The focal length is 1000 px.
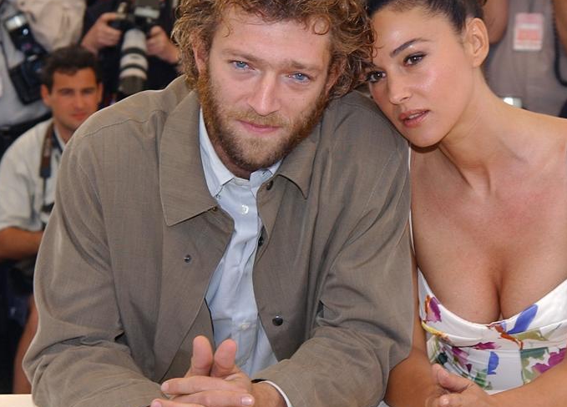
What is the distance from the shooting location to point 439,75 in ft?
6.16

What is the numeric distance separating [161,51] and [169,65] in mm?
83

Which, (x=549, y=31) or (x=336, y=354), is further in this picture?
(x=549, y=31)

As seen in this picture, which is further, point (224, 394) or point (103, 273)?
point (103, 273)

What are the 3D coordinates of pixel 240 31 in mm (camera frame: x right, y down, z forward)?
(-74, -301, 1756)

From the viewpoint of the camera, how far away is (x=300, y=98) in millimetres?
1762

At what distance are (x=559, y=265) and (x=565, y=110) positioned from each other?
1.93m

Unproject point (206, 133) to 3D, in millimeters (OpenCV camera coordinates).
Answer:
(-141, -129, 1855)

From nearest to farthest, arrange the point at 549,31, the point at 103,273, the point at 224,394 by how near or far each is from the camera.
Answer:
1. the point at 224,394
2. the point at 103,273
3. the point at 549,31

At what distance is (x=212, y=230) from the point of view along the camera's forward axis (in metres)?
1.78

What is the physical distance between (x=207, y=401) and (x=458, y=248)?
2.46 ft

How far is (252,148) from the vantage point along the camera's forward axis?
1.77m

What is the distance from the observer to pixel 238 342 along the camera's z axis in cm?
189

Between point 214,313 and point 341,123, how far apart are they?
1.40 ft

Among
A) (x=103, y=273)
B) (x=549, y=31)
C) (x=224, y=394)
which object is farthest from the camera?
(x=549, y=31)

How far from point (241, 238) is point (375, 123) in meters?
0.34

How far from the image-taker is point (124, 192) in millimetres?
1741

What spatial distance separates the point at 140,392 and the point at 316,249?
0.43 meters

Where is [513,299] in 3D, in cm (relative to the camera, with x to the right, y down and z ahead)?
(45, 19, 193)

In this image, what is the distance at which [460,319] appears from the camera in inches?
77.7

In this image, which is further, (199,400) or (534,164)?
(534,164)

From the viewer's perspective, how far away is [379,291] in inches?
67.4

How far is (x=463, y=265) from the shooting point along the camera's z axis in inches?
78.7
